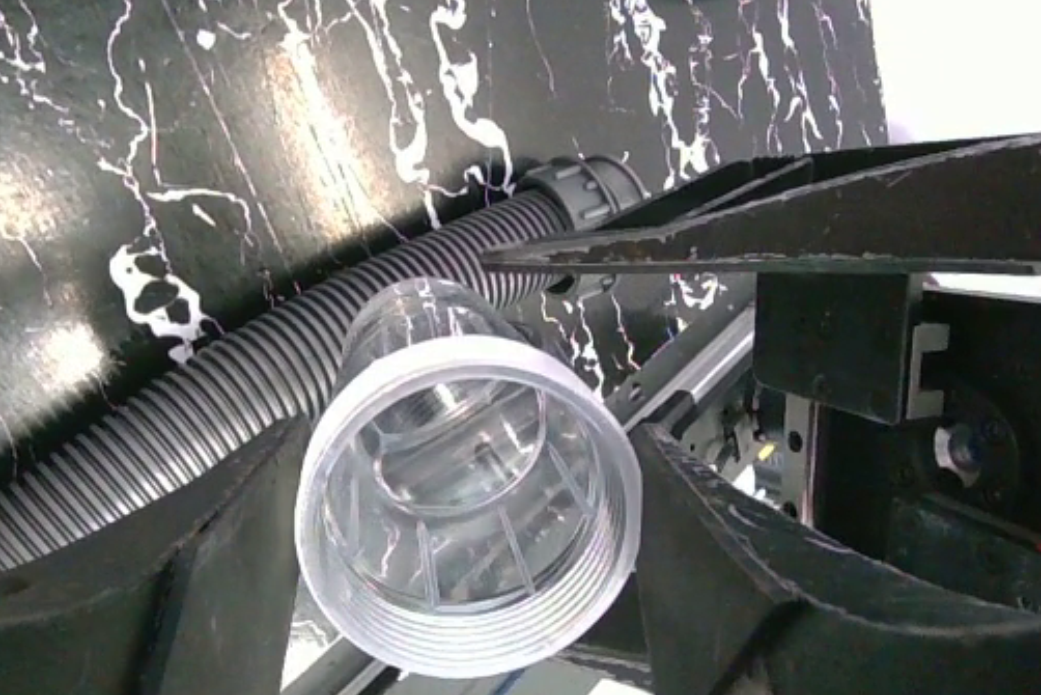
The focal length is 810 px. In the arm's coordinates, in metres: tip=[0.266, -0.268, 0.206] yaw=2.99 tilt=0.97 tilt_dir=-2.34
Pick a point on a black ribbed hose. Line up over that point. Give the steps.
Black ribbed hose: pixel (264, 374)
Going straight down, the gripper lands at: (467, 436)
Gap right in the picture ~ 0.037 m (measured parallel to the ground, though from here the point appears left of the landing spot)
Gap up in the picture ~ -0.015 m (measured parallel to the ground, though from here the point appears above the landing spot)
Picture right, in the arm's axes = (cos(yaw), sin(yaw)) = (cos(2.99), sin(2.99)) = (-0.989, 0.151)
Picture up, in the arm's axes = (-sin(yaw), cos(yaw)) = (-0.151, -0.989)
Move = gap right * picture right + gap up * picture up = 0.037 * (-0.989, 0.151) + (-0.015) * (-0.151, -0.989) = (-0.034, 0.020) m
Goal = tip + move = (0.266, -0.268) + (-0.034, 0.020) = (0.232, -0.248) m
Distance to move = sqrt((-0.034)**2 + 0.020**2) = 0.039 m
Lined up to begin with (within 0.02 m)? 0.039 >= 0.02, so no
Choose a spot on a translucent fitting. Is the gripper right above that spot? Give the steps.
Translucent fitting: pixel (467, 509)
Going straight down, the gripper lands at: (467, 436)
Gap right in the picture ~ 0.004 m
Gap up in the picture ~ -0.016 m
Picture right, in the arm's axes = (cos(yaw), sin(yaw)) = (cos(2.99), sin(2.99)) = (-0.989, 0.151)
Picture up, in the arm's axes = (-sin(yaw), cos(yaw)) = (-0.151, -0.989)
Move = gap right * picture right + gap up * picture up = 0.004 * (-0.989, 0.151) + (-0.016) * (-0.151, -0.989) = (-0.002, 0.016) m
Goal = tip + move = (0.266, -0.268) + (-0.002, 0.016) = (0.264, -0.252) m
Distance to move = sqrt((-0.002)**2 + 0.016**2) = 0.016 m
Lined up (within 0.02 m)? 0.016 < 0.02, so yes
